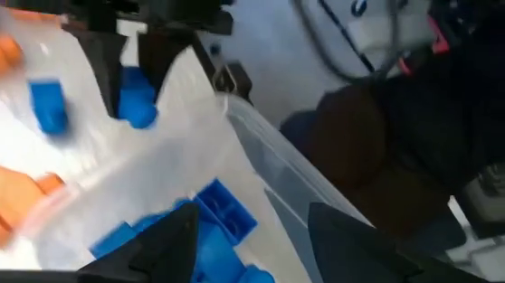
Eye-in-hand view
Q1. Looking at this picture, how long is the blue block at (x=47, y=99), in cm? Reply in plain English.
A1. At full length, the blue block at (x=47, y=99) measures close to 6.1 cm.

